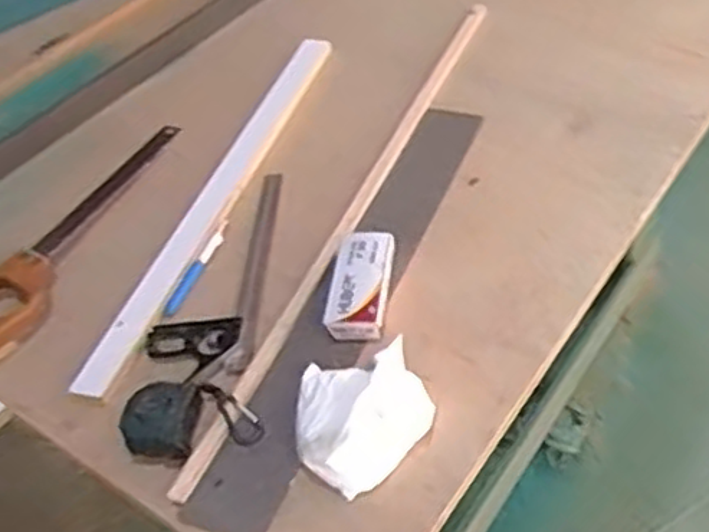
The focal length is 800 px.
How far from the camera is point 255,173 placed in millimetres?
1091

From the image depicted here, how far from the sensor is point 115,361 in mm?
936

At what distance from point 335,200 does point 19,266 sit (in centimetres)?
36.0

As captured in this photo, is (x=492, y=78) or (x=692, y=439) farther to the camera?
(x=692, y=439)

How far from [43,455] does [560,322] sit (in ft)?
4.427

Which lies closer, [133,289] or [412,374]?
[412,374]

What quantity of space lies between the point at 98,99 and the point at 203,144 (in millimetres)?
206

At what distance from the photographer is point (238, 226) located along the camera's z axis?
1.035m

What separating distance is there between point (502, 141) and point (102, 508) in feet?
3.822

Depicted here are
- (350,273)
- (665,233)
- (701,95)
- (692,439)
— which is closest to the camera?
(350,273)

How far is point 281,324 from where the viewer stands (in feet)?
3.040

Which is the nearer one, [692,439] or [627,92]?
[627,92]

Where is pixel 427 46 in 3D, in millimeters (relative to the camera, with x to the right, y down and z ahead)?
(112, -329, 1191)

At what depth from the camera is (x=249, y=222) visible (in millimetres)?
1040

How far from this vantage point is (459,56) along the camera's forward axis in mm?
1172

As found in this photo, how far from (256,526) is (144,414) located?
15.3cm

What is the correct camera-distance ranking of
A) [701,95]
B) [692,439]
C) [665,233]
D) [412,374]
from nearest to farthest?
[412,374], [701,95], [692,439], [665,233]

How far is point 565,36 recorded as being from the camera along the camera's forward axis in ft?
3.844

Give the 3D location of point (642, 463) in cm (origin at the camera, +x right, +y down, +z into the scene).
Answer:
(56.8, 39.4, 153.1)

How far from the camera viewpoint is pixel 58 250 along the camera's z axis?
1.066m

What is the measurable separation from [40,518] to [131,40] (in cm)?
99.3

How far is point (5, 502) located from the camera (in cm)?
181.3

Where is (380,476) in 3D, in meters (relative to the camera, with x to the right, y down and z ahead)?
(0.030, 0.197, 0.785)
